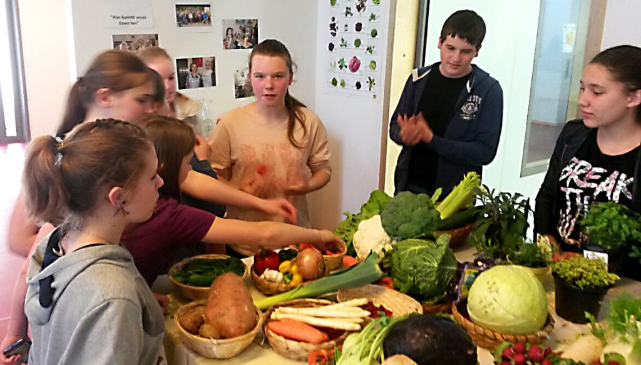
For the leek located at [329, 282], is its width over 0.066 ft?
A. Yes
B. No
A
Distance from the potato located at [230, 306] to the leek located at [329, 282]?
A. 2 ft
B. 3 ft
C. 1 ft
C
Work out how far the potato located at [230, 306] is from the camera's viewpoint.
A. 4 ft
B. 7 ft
B
